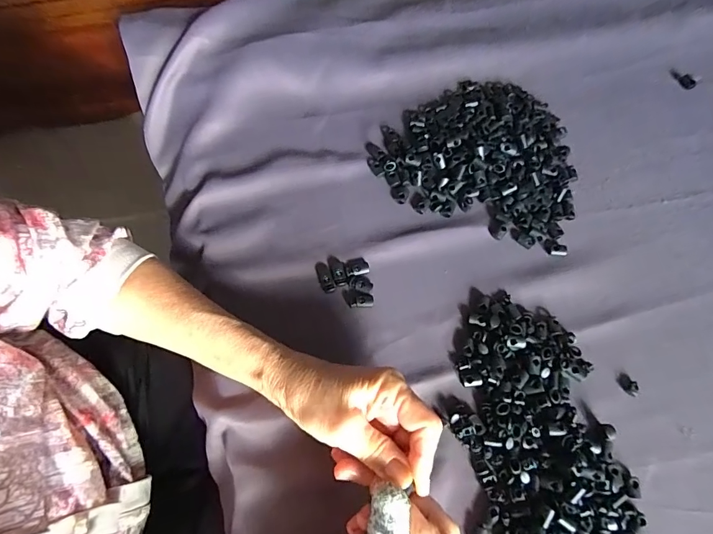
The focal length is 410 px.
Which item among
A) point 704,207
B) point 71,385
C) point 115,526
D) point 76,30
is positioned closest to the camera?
point 115,526

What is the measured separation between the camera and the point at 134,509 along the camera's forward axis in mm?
319

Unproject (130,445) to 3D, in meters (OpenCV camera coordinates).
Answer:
(-0.189, 0.149, 0.342)

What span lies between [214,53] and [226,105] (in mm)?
59

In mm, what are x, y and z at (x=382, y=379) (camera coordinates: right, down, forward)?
(17, 72, 262)

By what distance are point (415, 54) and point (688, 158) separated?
11.62 inches

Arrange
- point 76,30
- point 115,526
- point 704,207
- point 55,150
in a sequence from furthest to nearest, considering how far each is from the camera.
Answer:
point 55,150, point 76,30, point 704,207, point 115,526

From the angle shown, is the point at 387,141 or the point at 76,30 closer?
the point at 387,141

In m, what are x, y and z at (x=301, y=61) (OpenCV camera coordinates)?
(-0.057, -0.214, 0.428)

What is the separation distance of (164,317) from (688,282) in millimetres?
434

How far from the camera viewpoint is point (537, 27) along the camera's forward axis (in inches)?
18.04

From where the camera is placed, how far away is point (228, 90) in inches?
16.21

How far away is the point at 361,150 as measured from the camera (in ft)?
1.327

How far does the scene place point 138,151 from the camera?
1.202m

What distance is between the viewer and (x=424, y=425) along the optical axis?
0.817ft

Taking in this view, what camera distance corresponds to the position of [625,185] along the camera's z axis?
393mm

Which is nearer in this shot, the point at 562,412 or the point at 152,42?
the point at 562,412

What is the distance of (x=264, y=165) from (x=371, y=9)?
0.790ft

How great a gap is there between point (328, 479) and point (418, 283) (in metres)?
0.168

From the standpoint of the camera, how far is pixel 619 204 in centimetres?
38.4

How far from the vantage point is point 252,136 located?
0.410m

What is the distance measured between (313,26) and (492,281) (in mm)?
325

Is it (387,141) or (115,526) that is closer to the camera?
(115,526)
